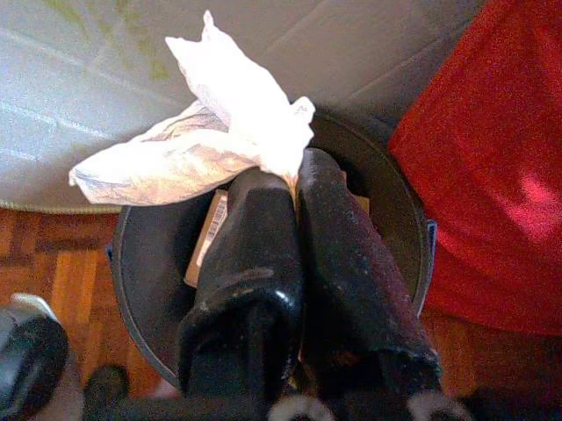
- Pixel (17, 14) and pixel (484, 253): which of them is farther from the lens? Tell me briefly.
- Pixel (484, 253), I'd say.
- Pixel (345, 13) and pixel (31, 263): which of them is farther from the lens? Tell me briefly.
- Pixel (31, 263), I'd say.
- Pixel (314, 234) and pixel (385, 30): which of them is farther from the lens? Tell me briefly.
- Pixel (385, 30), I'd say.
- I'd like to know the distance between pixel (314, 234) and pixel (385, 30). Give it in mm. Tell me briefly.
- Roughly 281 millimeters in a straight line.
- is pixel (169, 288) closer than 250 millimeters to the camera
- no
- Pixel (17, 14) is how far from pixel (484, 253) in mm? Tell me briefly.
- Straight line: 426 millimeters.
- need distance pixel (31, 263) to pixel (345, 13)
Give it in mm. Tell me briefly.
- 677 millimeters or so.
